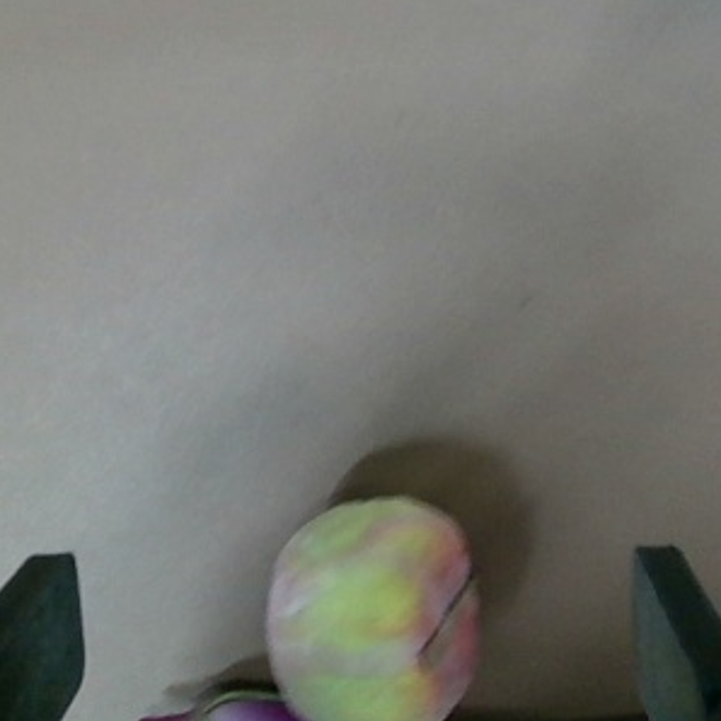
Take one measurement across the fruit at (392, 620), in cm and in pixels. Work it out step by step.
Physical size: about 7.3 cm
Endpoints: (267, 620), (477, 620)
Size in pixels = 477 - 267 = 210 px
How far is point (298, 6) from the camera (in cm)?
31.4
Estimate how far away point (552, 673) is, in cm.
35.9
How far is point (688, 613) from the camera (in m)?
0.125
